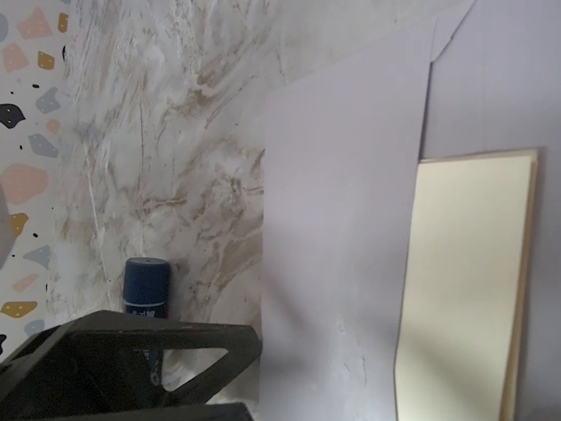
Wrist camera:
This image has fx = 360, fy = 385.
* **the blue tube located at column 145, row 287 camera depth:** 26 cm
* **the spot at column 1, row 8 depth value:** 63 cm
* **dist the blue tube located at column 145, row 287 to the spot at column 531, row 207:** 23 cm
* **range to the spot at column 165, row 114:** 30 cm
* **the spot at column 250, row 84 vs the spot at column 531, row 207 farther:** the spot at column 250, row 84
